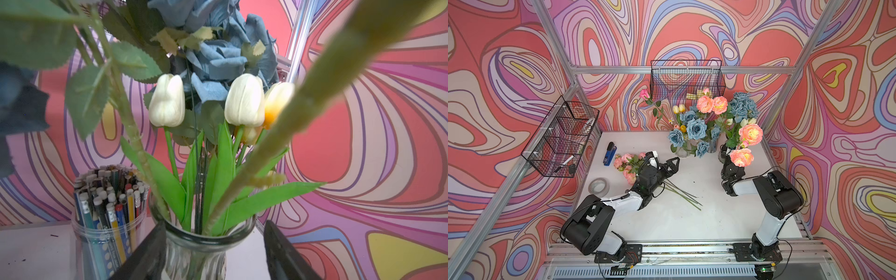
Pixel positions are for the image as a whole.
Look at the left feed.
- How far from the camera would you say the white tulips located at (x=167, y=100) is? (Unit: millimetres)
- About 132 millimetres.
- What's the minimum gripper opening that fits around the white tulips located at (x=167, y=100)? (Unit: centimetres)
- About 3.0 centimetres.
